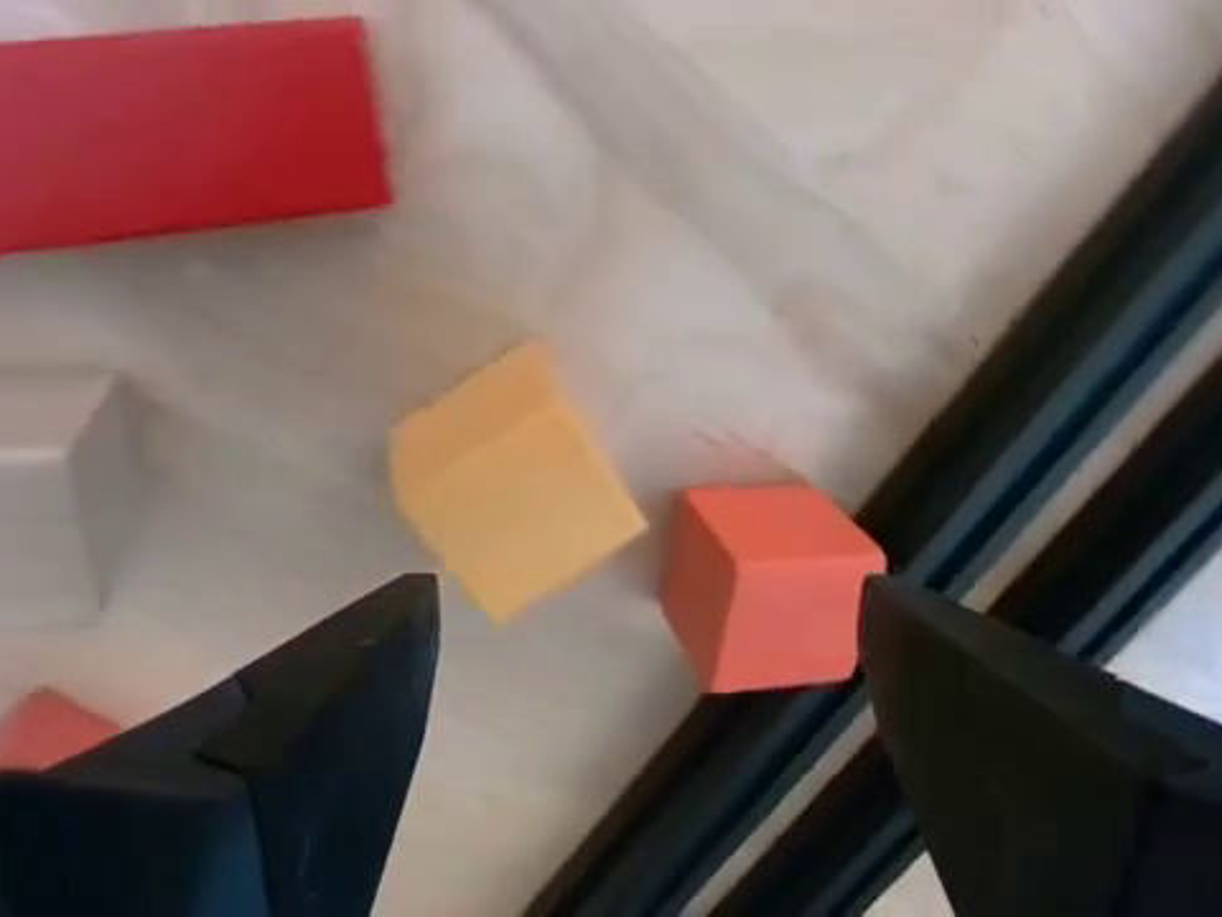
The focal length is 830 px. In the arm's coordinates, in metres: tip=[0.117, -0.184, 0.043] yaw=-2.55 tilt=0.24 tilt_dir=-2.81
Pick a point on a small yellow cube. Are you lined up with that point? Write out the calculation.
Small yellow cube: pixel (510, 485)
Going straight down, the gripper lands at: (596, 510)
Gap right in the picture ≈ -0.014 m
Gap up in the picture ≈ 0.007 m
Picture right, in the arm's axes = (cos(yaw), sin(yaw)) = (cos(-2.55), sin(-2.55)) = (-0.830, -0.558)
Picture up, in the arm's axes = (-sin(yaw), cos(yaw)) = (0.558, -0.830)
Move = gap right × picture right + gap up × picture up = -0.014 × (-0.830, -0.558) + 0.007 × (0.558, -0.830) = (0.016, 0.002) m
New position = tip + move = (0.117, -0.184) + (0.016, 0.002) = (0.133, -0.182) m
Length of the move = √(0.016² + 0.002²) = 0.016 m
Lined up (within 0.02 m)? 0.016 < 0.02, so yes
